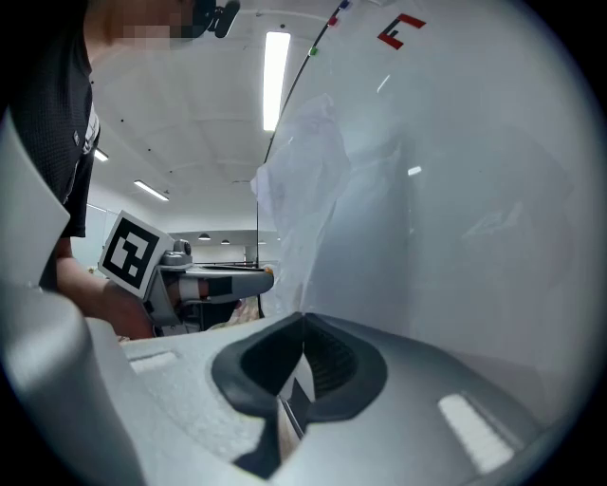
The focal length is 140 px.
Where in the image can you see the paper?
(305,180)

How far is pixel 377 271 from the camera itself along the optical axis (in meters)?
0.11

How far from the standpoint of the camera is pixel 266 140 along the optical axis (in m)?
2.77

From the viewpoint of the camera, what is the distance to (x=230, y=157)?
3.13 meters

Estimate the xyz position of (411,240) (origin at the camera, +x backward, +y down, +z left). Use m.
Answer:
(-0.087, -0.001, -0.075)

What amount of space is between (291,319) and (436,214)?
0.12m

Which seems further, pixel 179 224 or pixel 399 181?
pixel 179 224

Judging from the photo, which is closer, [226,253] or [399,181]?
[399,181]

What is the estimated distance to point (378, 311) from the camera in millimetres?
106

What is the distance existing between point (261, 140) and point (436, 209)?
3.68 metres

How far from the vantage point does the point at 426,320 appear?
0.237ft

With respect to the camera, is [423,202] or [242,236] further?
[242,236]

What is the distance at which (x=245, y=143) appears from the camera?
2803 millimetres

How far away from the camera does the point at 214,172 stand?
11.662 ft

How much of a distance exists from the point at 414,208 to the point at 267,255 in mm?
623

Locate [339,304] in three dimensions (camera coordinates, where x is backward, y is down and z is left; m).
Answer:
(-0.155, 0.073, -0.040)

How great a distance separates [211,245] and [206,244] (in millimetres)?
209

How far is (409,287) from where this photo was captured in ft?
0.29
